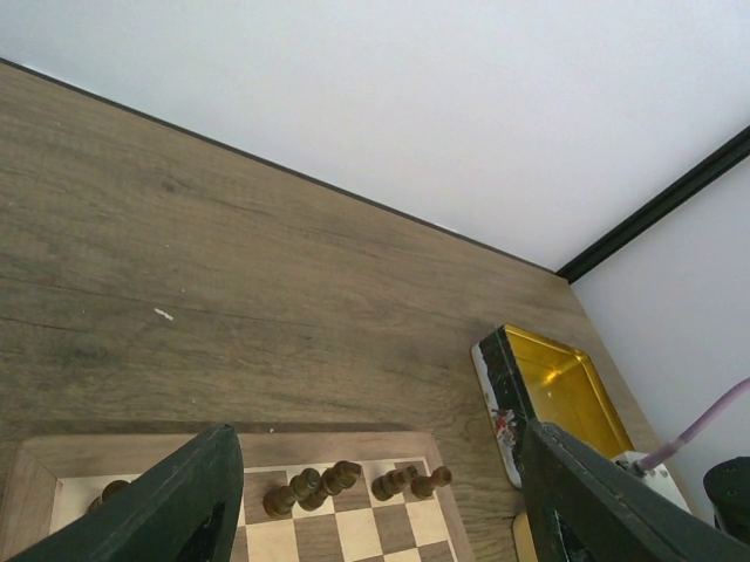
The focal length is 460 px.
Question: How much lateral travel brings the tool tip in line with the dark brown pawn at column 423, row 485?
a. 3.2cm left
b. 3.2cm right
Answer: b

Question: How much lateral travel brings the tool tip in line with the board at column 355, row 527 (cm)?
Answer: 1.7cm left

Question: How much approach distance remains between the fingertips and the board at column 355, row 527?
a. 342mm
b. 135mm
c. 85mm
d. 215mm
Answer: b

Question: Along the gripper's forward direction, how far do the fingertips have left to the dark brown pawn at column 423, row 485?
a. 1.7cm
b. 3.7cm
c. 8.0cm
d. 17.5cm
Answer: d

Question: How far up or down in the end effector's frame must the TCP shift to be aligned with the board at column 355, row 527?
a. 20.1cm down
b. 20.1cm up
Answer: a

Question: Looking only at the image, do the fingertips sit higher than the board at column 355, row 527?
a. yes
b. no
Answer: a

